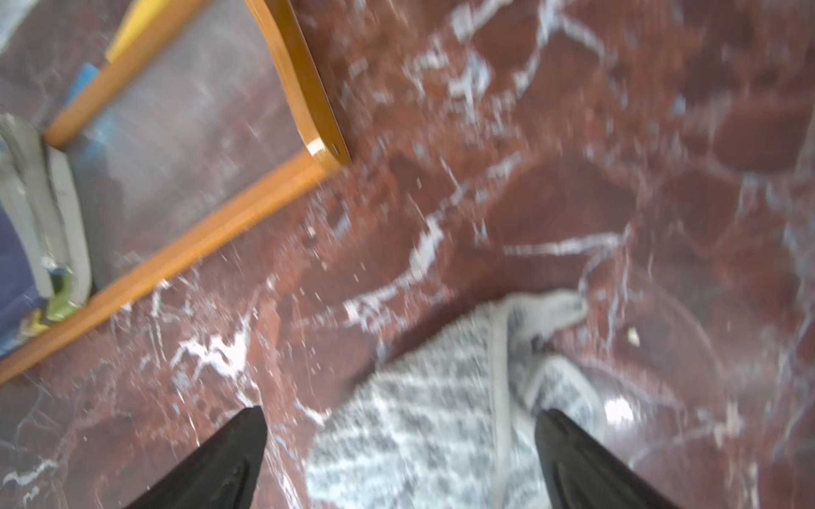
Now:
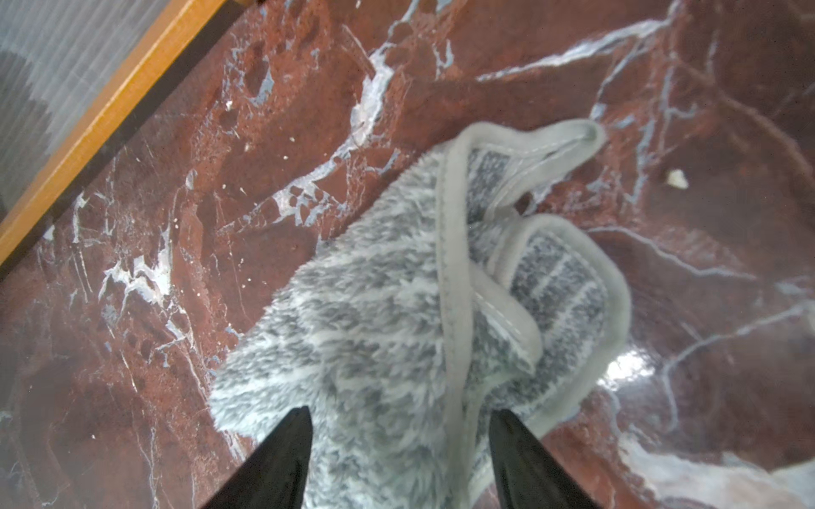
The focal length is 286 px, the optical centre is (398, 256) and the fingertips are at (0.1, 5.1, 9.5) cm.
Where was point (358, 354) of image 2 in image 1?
[434, 453]
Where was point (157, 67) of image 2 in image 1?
[264, 209]
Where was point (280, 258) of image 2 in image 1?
[347, 353]
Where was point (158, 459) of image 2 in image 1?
out of view
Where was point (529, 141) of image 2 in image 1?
[539, 304]
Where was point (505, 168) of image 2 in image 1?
[523, 319]
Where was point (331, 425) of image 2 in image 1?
[412, 501]
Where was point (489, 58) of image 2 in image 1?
[511, 239]
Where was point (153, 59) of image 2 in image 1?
[264, 205]
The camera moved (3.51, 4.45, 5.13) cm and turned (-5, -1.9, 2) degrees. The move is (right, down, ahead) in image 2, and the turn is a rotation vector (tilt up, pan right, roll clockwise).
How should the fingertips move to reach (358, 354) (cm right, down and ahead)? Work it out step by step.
Same point in image 1: (434, 453)
Lens distortion: small
With the camera's turn undone = (434, 453) rotated by (5, 1.9, -2) degrees = (448, 418)
Disparity in x = 448 - 358 = 90 px
Pixels from centre = 448 - 398 = 50 px
Depth = (focal length × move right - pixels from centre × move ahead) / disparity = (286 × 3.51 - 50 × 5.13) / 90 = (1003.86 - 256.5) / 90 = 747.36 / 90 = 8.3 cm
Right of the camera ≈ -1.1 cm
Down from the camera ≈ 2.6 cm
Offset = (right, down, depth) - fingertips = (-1.1, 2.6, 8.3) - (0.1, 5.1, 9.5) = (-1.2, -2.5, -1.2) cm
Would closing now pinch that exact spot? no
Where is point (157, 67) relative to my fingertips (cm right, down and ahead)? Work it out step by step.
Same point in image 1: (264, 209)
Lens distortion: small
With the camera's turn undone = (264, 209) rotated by (5, 1.9, -2) degrees = (271, 188)
Disparity in y = 188 - 67 = 121 px
Pixels from centre = 188 - 256 = -68 px
Depth = (focal length × move down - pixels from centre × move ahead) / disparity = (286 × 4.45 - (-68) × 5.13) / 121 = (1272.7 - (-348.84)) / 121 = 1621.54 / 121 = 13.4 cm
Right of the camera ≈ -11.3 cm
Down from the camera ≈ -8.3 cm
Offset = (right, down, depth) - fingertips = (-11.3, -8.3, 13.4) - (0.1, 5.1, 9.5) = (-11.4, -13.4, 3.9) cm
Would closing now pinch that exact spot? no
